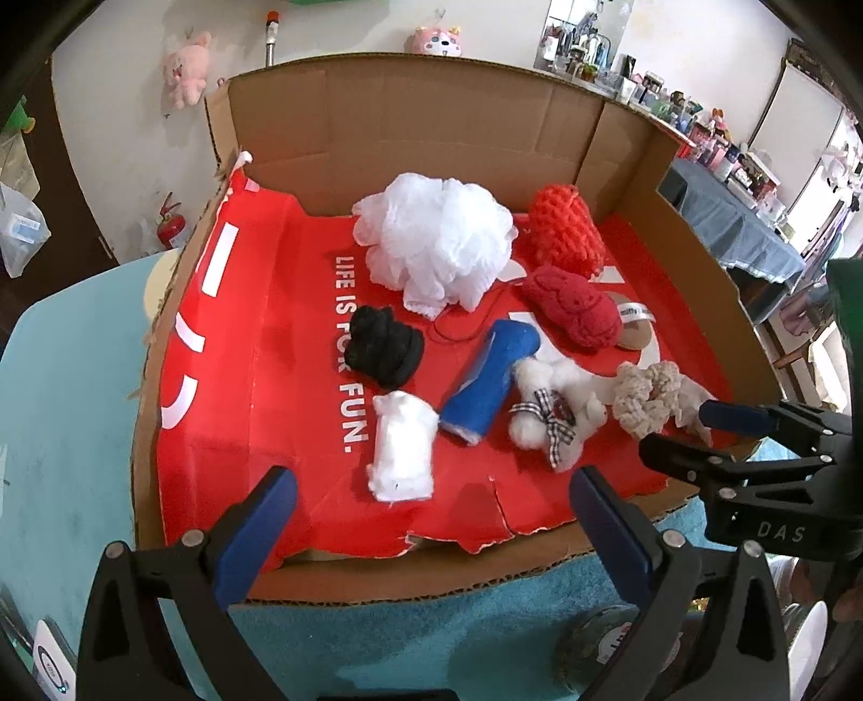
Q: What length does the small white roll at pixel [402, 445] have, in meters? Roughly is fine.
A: 0.05 m
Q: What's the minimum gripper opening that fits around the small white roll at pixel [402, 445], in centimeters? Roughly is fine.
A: 3 cm
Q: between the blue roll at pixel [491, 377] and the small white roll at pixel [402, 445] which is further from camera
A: The blue roll
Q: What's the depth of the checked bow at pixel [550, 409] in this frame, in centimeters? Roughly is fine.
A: 15 cm
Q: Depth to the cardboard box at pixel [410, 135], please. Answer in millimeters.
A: 196 mm
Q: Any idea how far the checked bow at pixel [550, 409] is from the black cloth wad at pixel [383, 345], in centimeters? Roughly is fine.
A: 9 cm
